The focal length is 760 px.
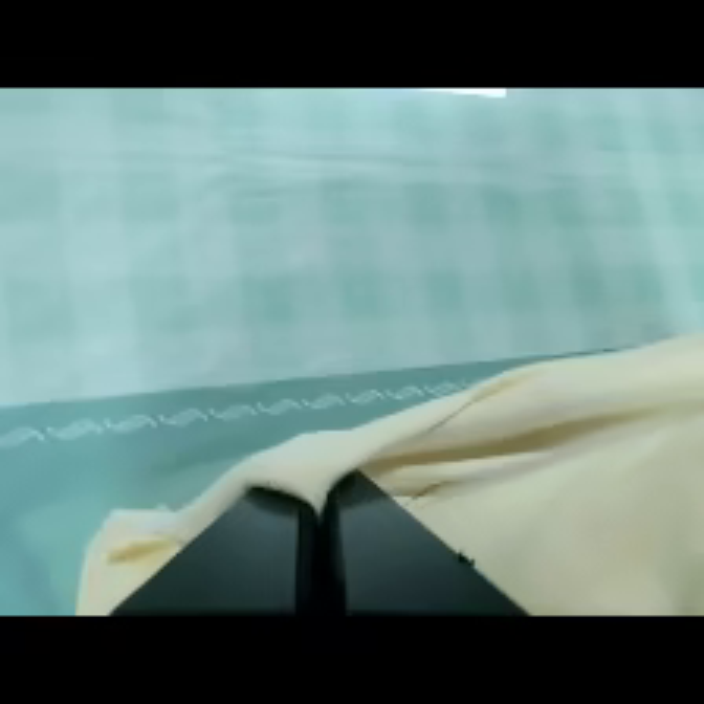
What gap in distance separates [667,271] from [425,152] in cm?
26.5

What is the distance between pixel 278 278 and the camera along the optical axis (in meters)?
0.54

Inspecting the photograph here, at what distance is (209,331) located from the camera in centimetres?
51.1

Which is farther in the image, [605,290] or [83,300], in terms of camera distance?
[605,290]

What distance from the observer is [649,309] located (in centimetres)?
68.5

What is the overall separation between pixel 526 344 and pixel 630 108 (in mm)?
295

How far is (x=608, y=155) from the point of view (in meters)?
0.71

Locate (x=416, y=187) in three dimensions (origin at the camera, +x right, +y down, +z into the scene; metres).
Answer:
(0.072, -0.144, 0.615)

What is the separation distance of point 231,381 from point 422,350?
156 mm

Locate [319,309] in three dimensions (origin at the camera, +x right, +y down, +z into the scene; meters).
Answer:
(-0.007, -0.040, 0.550)

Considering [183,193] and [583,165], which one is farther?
[583,165]

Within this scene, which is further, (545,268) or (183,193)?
(545,268)

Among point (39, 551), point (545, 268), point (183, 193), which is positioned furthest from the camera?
point (545, 268)

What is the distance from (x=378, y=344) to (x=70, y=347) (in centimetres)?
21.8

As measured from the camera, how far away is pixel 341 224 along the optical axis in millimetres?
576

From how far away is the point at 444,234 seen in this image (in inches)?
24.19

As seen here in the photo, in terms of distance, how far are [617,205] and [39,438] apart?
0.54 m

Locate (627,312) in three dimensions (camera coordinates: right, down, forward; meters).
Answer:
(0.267, -0.046, 0.673)

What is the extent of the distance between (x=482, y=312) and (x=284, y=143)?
0.674 ft

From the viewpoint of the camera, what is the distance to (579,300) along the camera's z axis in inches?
25.78

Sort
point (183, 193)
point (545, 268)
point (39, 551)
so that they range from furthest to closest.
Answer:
point (545, 268), point (183, 193), point (39, 551)

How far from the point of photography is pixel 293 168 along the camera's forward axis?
22.54 inches

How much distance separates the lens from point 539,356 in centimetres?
62.3
